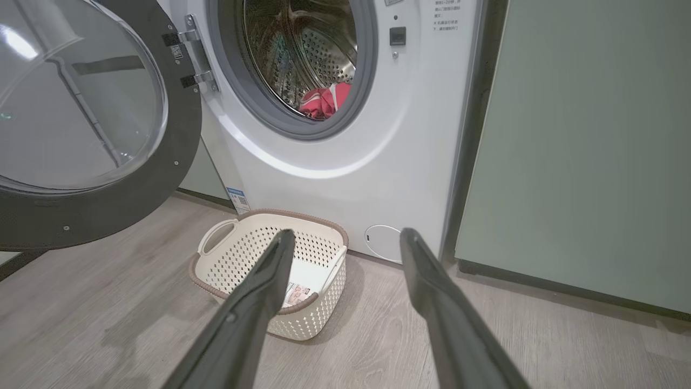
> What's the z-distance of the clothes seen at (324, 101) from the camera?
Maybe 23.0in.
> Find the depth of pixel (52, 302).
Its depth is about 28.0in.
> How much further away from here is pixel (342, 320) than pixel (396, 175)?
It's 3.5in farther away.
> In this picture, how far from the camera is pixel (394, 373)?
Maybe 19.5in.
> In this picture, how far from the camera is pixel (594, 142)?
Around 13.7in.
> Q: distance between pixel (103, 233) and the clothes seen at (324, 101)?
About 20.1in, straight-line.
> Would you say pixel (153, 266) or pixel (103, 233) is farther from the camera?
Pixel (153, 266).
